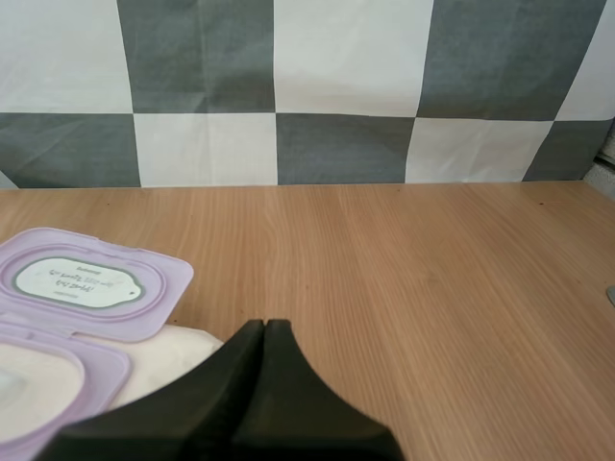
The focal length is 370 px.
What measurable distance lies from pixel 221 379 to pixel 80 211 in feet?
1.250

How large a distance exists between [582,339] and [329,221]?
9.16 inches

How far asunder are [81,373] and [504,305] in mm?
289

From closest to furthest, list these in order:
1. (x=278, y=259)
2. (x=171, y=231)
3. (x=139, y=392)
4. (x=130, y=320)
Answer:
(x=139, y=392) < (x=130, y=320) < (x=278, y=259) < (x=171, y=231)

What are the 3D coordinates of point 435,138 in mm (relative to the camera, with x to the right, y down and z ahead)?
(147, -112, 433)

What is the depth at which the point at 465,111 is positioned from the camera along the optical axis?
41.2 centimetres

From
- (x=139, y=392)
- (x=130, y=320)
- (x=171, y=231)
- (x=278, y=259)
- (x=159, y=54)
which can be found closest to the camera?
(x=139, y=392)

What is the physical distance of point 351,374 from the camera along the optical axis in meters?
0.241

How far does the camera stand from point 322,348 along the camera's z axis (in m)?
0.256

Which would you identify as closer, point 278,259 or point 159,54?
point 278,259

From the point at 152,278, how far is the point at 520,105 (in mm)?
413

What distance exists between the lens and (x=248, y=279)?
0.310 meters

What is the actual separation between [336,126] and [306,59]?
0.078 m

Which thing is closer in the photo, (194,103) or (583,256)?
(583,256)

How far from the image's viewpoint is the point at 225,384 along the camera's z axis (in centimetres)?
7.1

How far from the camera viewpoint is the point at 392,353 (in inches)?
10.03

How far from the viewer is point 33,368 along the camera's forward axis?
0.156m

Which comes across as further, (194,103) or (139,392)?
(194,103)

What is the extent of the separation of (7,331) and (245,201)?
0.867ft

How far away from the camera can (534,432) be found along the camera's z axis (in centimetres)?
21.3

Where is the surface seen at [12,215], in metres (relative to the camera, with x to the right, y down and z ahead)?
(-0.298, -0.019, 0.369)

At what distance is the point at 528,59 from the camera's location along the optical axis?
0.380m

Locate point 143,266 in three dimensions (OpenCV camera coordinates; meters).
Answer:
(-0.101, 0.020, 0.226)
